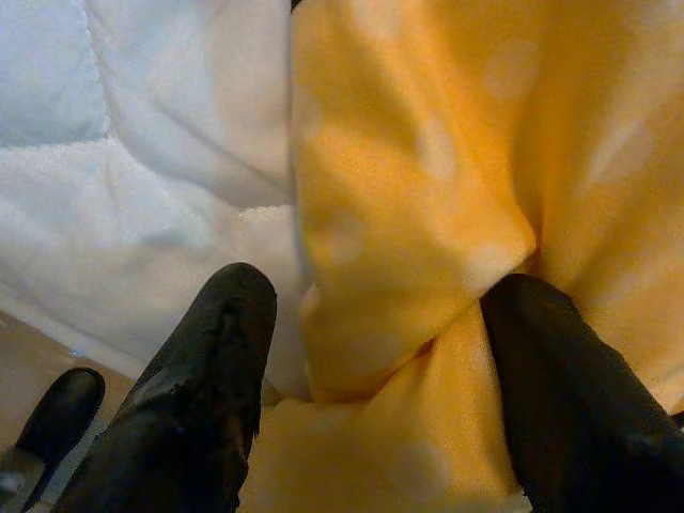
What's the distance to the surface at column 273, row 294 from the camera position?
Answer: about 9.3 cm
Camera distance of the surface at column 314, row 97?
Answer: about 8.2 cm
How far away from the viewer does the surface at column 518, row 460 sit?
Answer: about 7.9 cm
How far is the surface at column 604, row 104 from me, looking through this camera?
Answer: about 7.0 cm
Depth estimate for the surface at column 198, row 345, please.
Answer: about 6.8 cm
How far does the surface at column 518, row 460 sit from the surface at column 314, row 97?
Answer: about 7.7 cm
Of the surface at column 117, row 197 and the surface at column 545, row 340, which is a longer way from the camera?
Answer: the surface at column 117, row 197
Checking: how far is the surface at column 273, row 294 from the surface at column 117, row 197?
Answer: about 5.6 cm
